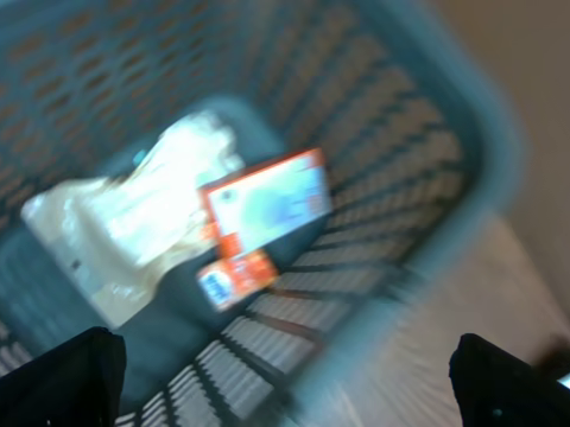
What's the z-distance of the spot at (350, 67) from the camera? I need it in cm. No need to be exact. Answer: 35 cm
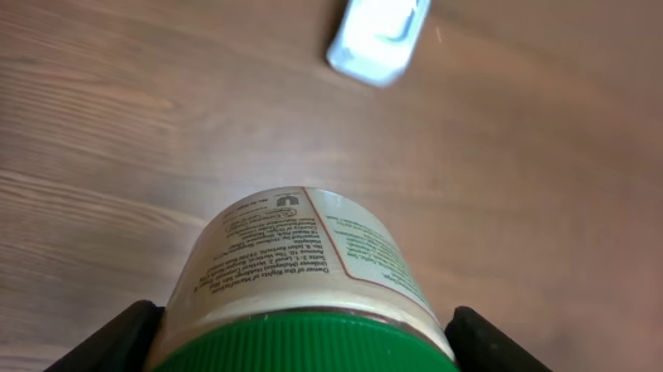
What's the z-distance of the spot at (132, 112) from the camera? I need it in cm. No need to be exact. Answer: 45 cm
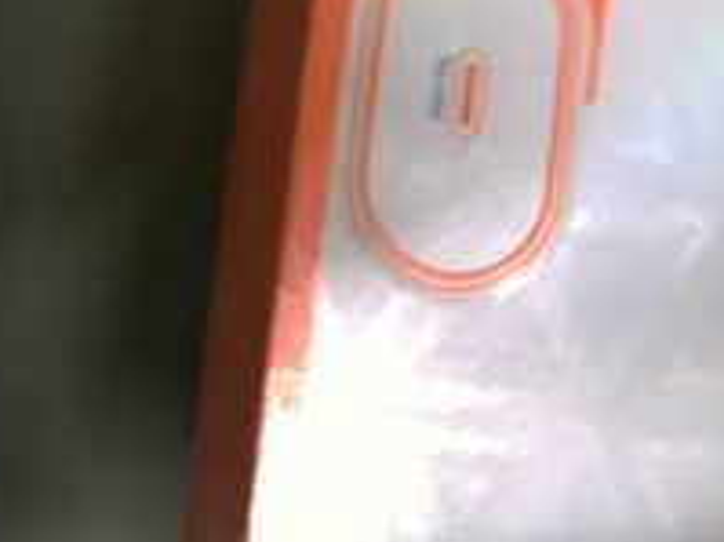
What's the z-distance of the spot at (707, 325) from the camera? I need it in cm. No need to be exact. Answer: 8 cm
